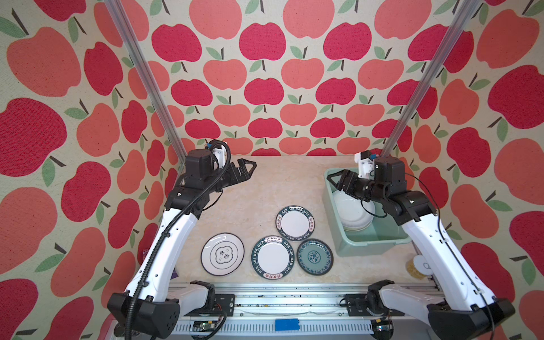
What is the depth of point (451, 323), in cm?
40.1
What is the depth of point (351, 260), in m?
0.865
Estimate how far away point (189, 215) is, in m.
0.464
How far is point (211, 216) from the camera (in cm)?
98.3
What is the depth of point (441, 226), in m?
0.445
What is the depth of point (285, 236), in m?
0.911
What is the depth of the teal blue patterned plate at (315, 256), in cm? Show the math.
True size ≈ 15.1 cm
Edges: (315, 237), (315, 275)
Apparent size = 275 - 237 = 38 px
Focal length ≈ 210 px
Depth = focal length * true size / apparent size = 210 * 15.1 / 38 = 83.4 cm
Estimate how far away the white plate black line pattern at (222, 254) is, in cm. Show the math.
True size ≈ 16.5 cm
Edges: (208, 240), (235, 267)
Apparent size = sqrt((235 - 208)^2 + (267 - 240)^2) = 38 px
Depth = focal length * true size / apparent size = 210 * 16.5 / 38 = 91.2 cm
